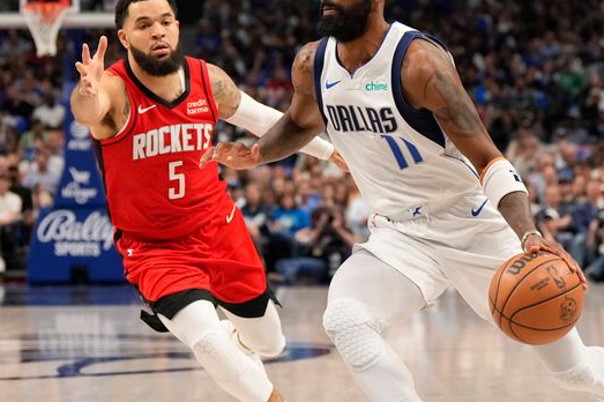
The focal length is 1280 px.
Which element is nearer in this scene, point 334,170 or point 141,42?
point 141,42

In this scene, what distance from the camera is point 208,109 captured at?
5.78 m

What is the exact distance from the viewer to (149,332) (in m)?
10.4

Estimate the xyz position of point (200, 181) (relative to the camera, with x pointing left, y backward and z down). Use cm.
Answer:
(45, -570, -8)

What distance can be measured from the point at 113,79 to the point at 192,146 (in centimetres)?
45

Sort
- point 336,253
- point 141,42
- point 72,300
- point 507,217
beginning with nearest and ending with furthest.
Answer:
point 507,217, point 141,42, point 72,300, point 336,253

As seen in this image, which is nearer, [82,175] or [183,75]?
[183,75]

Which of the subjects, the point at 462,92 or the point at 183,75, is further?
the point at 183,75

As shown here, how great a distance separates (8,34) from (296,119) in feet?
67.1

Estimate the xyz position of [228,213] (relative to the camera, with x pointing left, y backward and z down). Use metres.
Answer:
(0.34, -5.83, 0.06)

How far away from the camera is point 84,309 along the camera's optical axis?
1250cm

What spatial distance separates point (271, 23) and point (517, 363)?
59.2ft

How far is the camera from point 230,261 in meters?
5.64

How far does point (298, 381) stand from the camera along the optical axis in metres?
7.57

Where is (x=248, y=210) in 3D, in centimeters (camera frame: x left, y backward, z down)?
(67, -1613, 12)

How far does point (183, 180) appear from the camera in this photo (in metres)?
5.63

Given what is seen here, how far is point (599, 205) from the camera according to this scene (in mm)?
15736

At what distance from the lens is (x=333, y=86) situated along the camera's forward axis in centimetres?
475

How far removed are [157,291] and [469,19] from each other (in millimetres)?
21146

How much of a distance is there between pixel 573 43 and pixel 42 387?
1889cm

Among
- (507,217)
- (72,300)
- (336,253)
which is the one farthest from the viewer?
(336,253)

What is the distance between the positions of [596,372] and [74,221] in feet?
38.0

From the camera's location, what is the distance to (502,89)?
75.0ft
